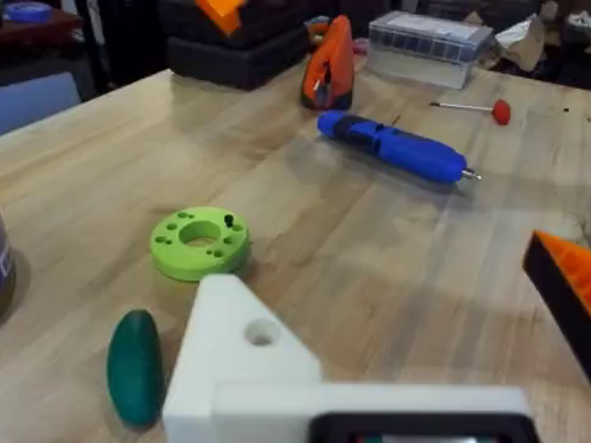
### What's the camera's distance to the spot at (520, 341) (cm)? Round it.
roughly 35 cm

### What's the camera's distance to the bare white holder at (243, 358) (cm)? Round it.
roughly 13 cm

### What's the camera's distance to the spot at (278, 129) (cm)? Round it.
roughly 64 cm

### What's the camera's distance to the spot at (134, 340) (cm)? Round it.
roughly 31 cm

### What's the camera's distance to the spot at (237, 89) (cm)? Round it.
roughly 75 cm

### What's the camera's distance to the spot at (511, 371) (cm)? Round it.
roughly 33 cm

